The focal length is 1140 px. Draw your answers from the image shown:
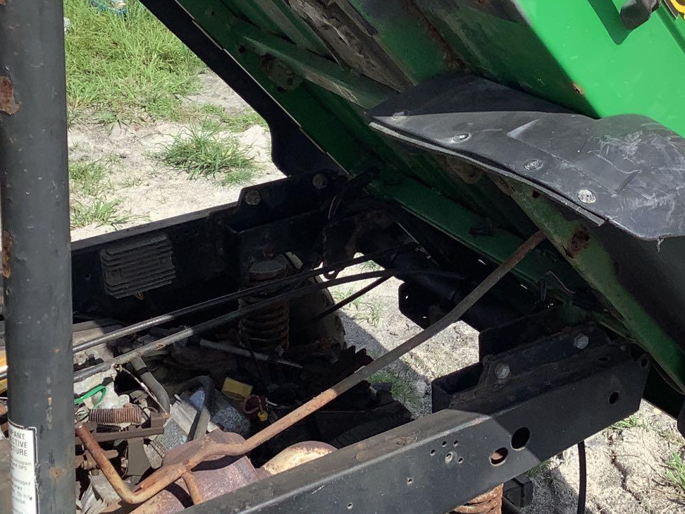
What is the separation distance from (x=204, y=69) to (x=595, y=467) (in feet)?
12.7

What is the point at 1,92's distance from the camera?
3.76ft

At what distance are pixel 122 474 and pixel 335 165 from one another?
99 cm

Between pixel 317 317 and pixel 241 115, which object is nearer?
pixel 317 317

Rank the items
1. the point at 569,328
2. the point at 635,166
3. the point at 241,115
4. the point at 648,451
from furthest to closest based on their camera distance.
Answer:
the point at 241,115 > the point at 648,451 > the point at 569,328 > the point at 635,166

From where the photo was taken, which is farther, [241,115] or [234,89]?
[241,115]

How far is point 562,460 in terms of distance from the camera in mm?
3269

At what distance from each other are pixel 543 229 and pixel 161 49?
5077 millimetres

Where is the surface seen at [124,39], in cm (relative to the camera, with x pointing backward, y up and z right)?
(-646, 122, -122)

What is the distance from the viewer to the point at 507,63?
1.46 m

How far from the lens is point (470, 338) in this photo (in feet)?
12.5

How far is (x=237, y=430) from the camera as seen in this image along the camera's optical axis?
2419mm

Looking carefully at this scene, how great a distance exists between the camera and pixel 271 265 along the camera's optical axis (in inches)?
101

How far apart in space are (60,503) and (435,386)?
2.38ft

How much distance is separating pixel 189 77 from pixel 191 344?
3.82 m

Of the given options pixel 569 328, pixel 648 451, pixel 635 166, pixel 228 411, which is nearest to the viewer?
pixel 635 166

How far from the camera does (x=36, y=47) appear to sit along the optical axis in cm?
114

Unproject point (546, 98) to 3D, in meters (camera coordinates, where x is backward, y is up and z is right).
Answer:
(-1.46, 0.21, 0.27)

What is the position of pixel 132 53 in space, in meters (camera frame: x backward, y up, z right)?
(-6.35, 1.12, -1.15)

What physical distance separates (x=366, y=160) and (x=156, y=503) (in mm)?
1087

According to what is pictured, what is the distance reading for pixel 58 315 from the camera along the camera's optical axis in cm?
126

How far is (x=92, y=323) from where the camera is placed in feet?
8.36

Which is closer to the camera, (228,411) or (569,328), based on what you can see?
(569,328)
